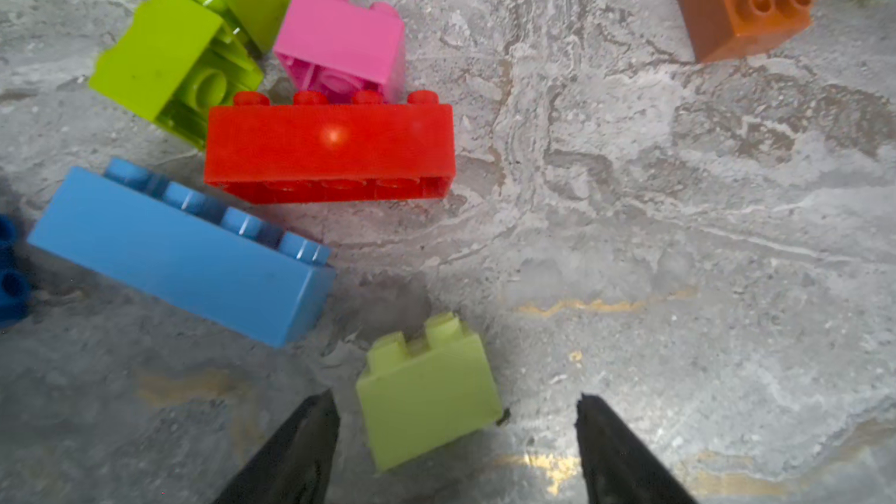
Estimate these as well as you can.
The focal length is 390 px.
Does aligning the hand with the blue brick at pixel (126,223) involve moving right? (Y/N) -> N
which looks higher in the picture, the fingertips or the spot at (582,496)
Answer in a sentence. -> The fingertips are higher in the picture.
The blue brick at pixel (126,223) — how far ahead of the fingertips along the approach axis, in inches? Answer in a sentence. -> The remaining forward travel before the fingers are even with the blue brick at pixel (126,223) is 0.8 inches.
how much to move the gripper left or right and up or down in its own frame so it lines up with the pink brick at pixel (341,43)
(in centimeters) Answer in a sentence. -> To center the pink brick at pixel (341,43) on the tool axis, the gripper moves 3.1 centimeters left and 7.5 centimeters up.
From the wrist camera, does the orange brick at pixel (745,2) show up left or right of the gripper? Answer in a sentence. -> To reach the orange brick at pixel (745,2), the hand has to go right.
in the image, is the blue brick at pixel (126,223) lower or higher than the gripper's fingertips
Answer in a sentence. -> In the image, the blue brick at pixel (126,223) appears higher than the gripper's fingertips.
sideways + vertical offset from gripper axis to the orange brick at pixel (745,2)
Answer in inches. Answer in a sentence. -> To center the orange brick at pixel (745,2) on the tool axis, the gripper moves 4.0 inches right and 3.3 inches up.
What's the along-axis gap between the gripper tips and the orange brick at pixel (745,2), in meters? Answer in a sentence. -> The along-axis distance from the fingertips to the orange brick at pixel (745,2) works out to 0.089 meters.
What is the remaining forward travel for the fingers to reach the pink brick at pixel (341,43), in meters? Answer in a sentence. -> Along where the gripper points, the separation between its tips and the pink brick at pixel (341,43) is 0.052 meters.
